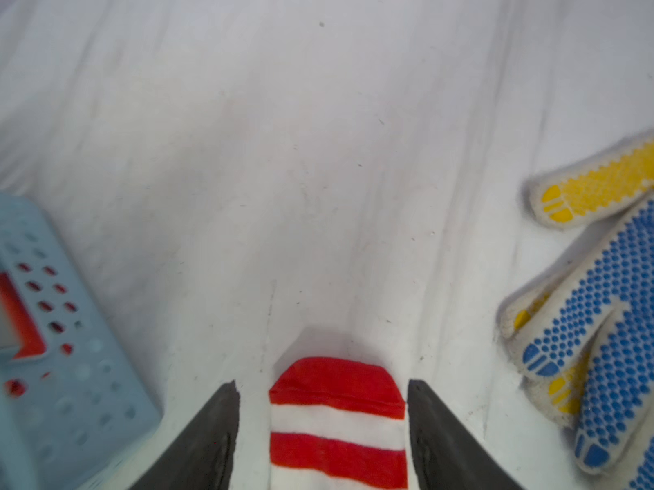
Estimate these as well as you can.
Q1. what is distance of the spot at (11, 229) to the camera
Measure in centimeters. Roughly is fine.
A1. 17 centimeters

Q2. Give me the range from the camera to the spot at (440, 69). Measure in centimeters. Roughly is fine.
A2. 21 centimeters

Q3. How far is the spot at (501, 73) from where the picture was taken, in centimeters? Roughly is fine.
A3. 20 centimeters

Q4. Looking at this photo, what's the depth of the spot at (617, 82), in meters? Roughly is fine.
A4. 0.19 meters

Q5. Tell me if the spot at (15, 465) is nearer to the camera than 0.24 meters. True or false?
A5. true

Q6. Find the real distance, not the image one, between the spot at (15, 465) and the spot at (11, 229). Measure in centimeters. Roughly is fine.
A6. 14 centimeters

